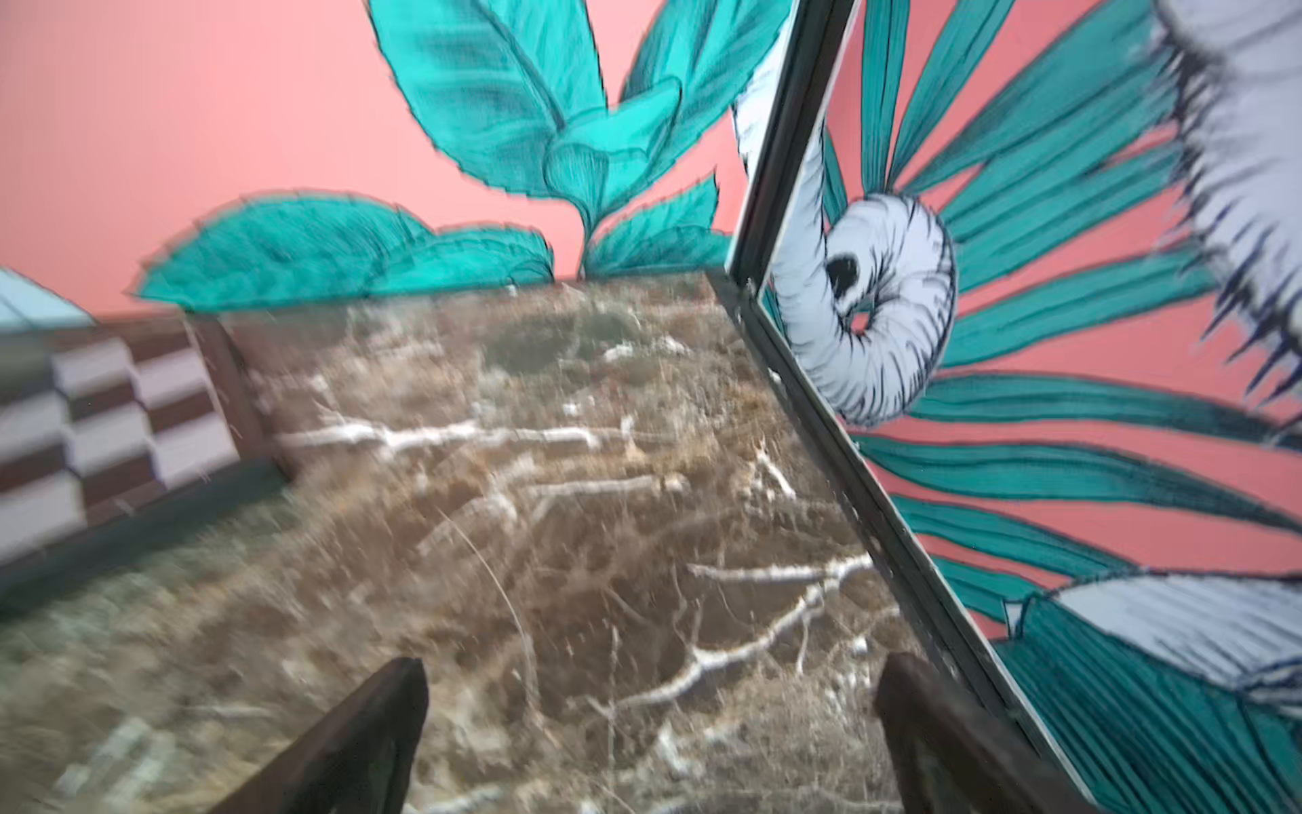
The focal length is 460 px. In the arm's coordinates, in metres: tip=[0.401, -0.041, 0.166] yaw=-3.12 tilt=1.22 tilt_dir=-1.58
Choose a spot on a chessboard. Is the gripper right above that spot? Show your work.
Chessboard: pixel (129, 416)
Going straight down, the gripper lands at: (616, 785)
Gap right in the picture ≈ -0.290 m
Gap up in the picture ≈ 0.150 m
Picture right, in the arm's axes = (cos(yaw), sin(yaw)) = (cos(-3.12), sin(-3.12)) = (-1.000, -0.022)
Picture up, in the arm's axes = (-sin(yaw), cos(yaw)) = (0.022, -1.000)
Move = gap right * picture right + gap up * picture up = -0.290 * (-1.000, -0.022) + 0.150 * (0.022, -1.000) = (0.293, -0.144) m
New position = tip + move = (0.401, -0.041) + (0.293, -0.144) = (0.694, -0.185) m
Length of the move = sqrt(0.293^2 + (-0.144)^2) = 0.326 m
Lined up (within 0.02 m)? 0.326 >= 0.02, so no
